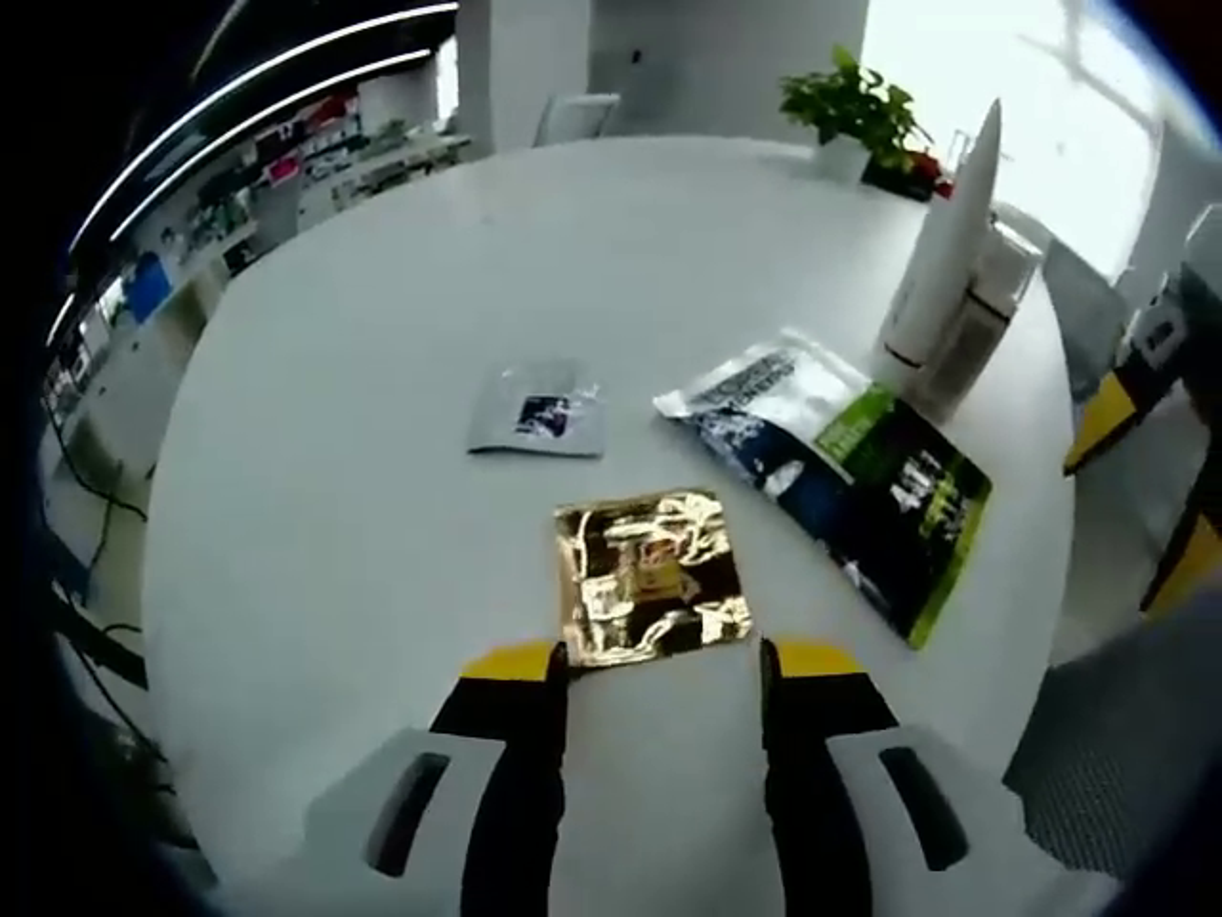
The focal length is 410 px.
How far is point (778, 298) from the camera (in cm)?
26.1
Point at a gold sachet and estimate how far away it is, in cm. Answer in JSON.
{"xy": [652, 591], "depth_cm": 13.5}
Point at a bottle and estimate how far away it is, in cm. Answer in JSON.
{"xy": [940, 396], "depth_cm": 18.3}
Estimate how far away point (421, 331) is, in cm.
22.6
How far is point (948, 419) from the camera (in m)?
0.196
